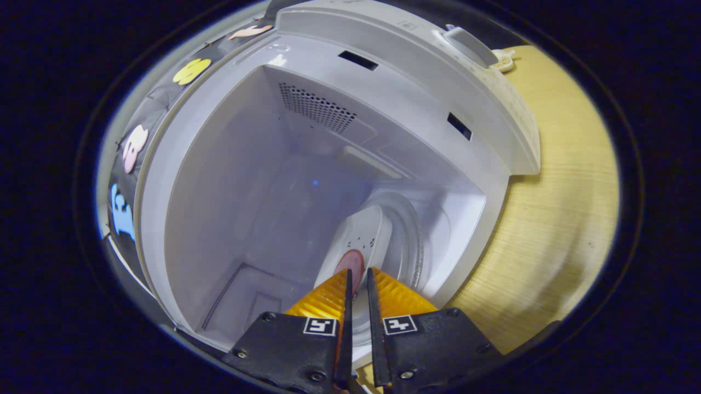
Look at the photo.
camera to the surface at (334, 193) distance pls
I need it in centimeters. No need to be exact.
31
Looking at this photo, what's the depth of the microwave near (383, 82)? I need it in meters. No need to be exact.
0.08
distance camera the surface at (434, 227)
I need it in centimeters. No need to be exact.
14
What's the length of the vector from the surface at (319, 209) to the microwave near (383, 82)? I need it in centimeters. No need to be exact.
27
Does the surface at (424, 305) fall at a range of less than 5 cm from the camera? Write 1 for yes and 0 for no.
0
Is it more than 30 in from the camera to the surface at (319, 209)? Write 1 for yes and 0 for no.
0
